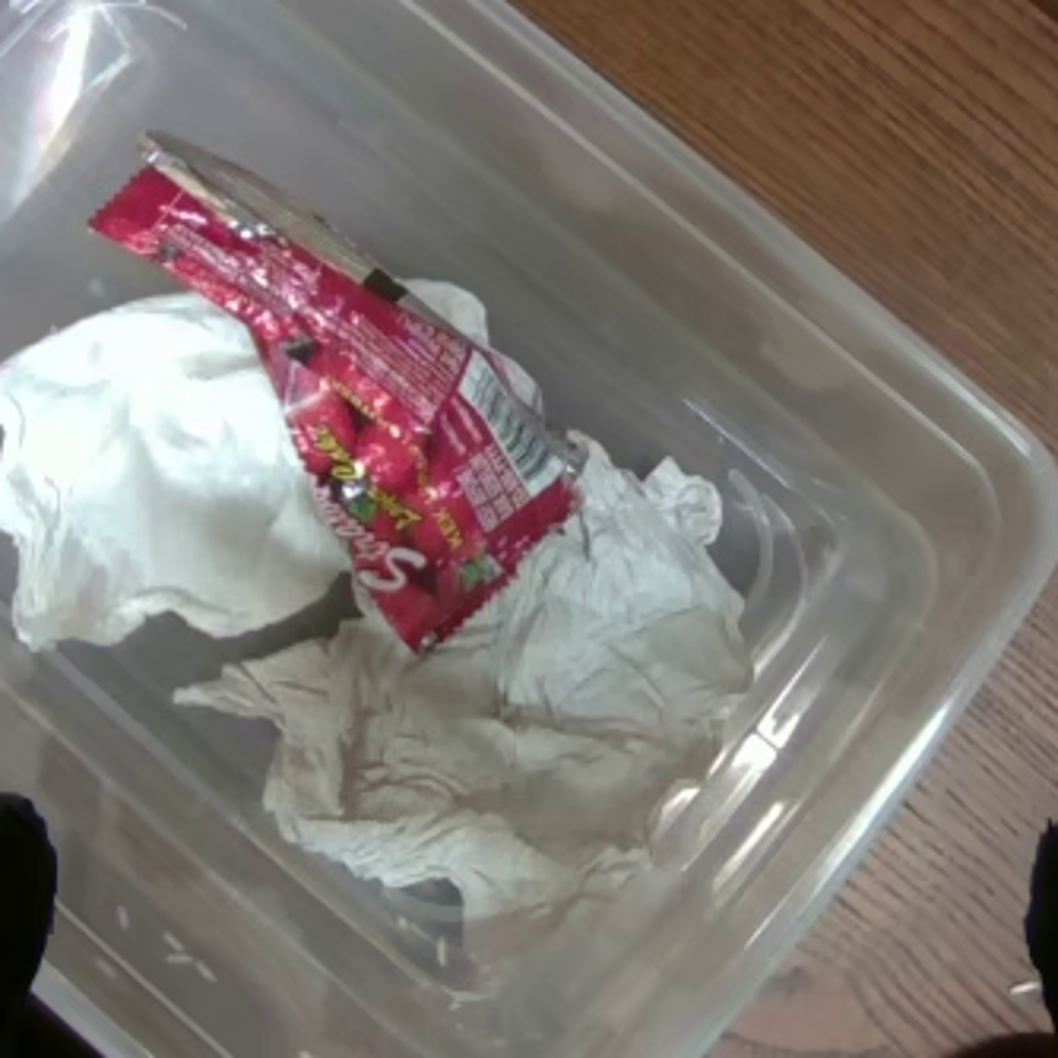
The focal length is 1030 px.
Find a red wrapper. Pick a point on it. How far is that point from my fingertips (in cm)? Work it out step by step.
Where the fingertips would meet: at (534, 855), depth ≈ 9.5 cm
Red wrapper: at (432, 457), depth ≈ 24.9 cm
Forward = object depth - fingertip depth = 24.9 - 9.5 = 15.4 cm
Right of the fingertips ≈ -2.6 cm
Down from the fingertips ≈ -4.2 cm
Distance = √(forward² + right² + down²) = √(15.4² + (-2.6)² + (-4.2)²) = 16.2 cm
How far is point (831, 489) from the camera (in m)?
0.282
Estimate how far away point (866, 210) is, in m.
0.297
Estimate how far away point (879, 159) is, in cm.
29.8
